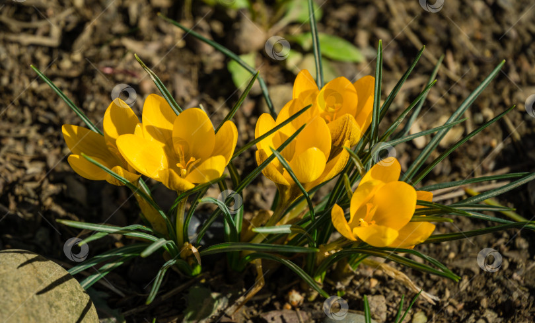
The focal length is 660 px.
Q1. Which has more distance from the camera: the sunlit petal at 194,134 or the spot at pixel 441,195?
A1. spot at pixel 441,195

Q2. What's the camera depth reading for the narrow grass-like leaf at 450,120 (mm)? Roughly is fine. Just the number.
A2. 361

Q3. Which is farther out, the spot at pixel 321,104 or the spot at pixel 87,211?
A3. spot at pixel 87,211

Q4. Camera-to-flower stem at 180,222 range (mm)? Roughly is fine. Just the number.
A4. 334

